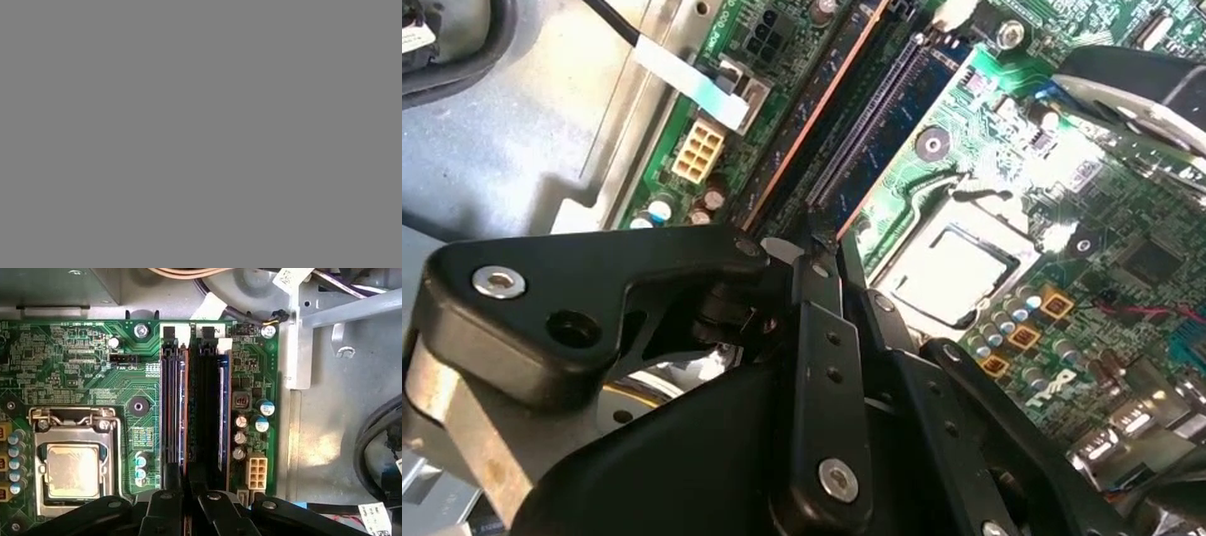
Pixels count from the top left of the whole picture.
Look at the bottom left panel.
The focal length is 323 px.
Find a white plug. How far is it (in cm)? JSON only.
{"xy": [254, 473], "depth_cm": 17.9}
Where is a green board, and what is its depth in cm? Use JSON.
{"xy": [93, 358], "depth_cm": 18.5}
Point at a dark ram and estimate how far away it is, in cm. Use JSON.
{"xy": [202, 417], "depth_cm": 16.7}
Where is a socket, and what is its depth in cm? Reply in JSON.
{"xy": [71, 470], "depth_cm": 18.7}
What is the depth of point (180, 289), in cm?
19.0
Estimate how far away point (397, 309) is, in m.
0.11
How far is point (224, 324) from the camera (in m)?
0.18
